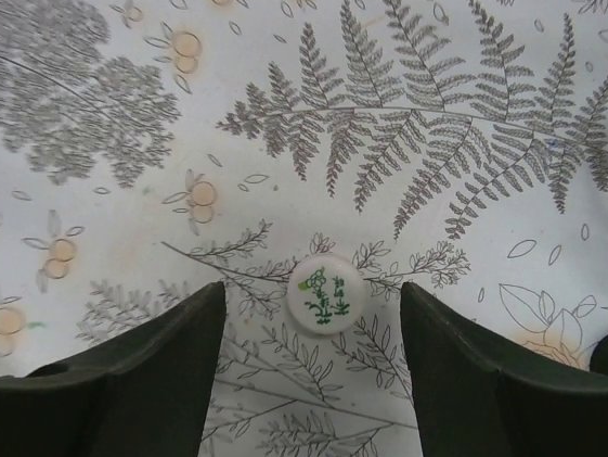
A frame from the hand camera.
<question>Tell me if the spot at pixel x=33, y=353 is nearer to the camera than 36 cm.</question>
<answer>Yep</answer>
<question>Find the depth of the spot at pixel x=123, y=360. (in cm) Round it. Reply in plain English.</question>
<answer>Along the camera's viewing axis, the spot at pixel x=123, y=360 is 8 cm out.</answer>
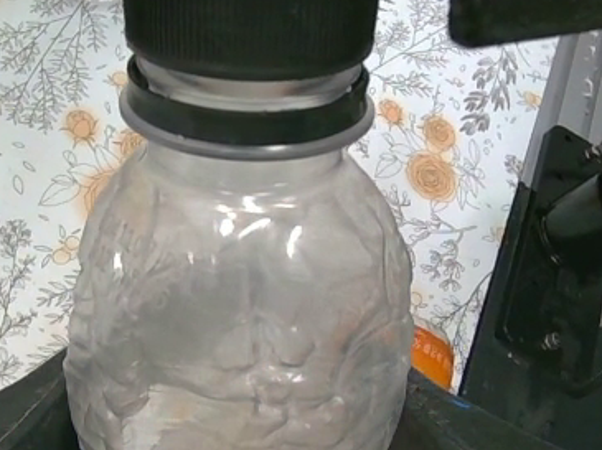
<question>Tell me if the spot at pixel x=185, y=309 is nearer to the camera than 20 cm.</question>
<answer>Yep</answer>
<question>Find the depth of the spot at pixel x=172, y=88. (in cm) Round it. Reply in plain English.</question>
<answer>Along the camera's viewing axis, the spot at pixel x=172, y=88 is 7 cm out.</answer>
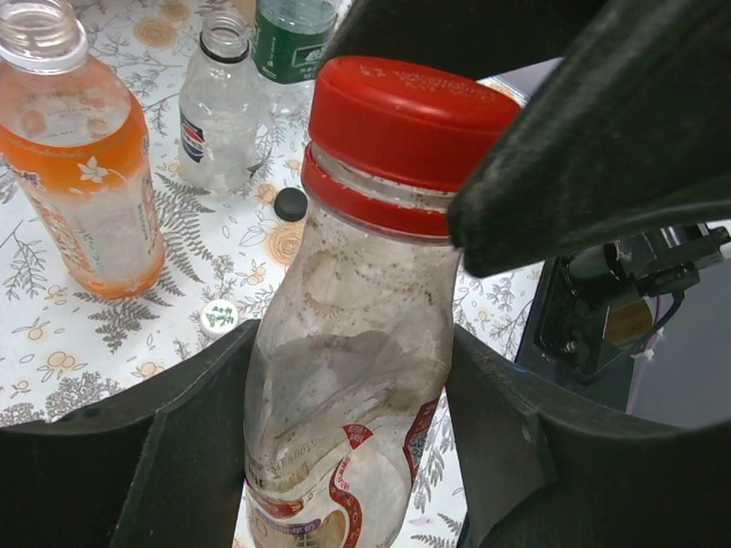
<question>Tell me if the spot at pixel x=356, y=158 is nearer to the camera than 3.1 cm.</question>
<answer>Nope</answer>
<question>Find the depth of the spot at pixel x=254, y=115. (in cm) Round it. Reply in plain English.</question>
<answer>Along the camera's viewing axis, the spot at pixel x=254, y=115 is 33 cm out.</answer>
